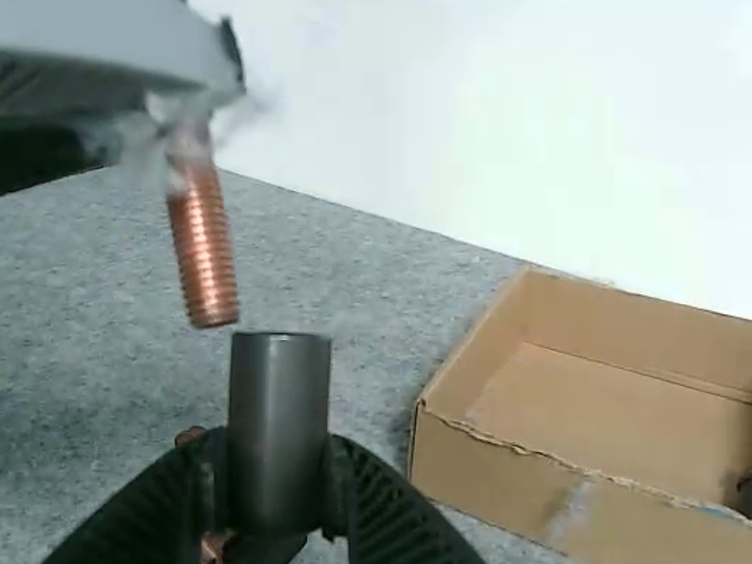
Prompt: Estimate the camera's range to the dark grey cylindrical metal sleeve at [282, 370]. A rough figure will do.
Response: 4 inches.

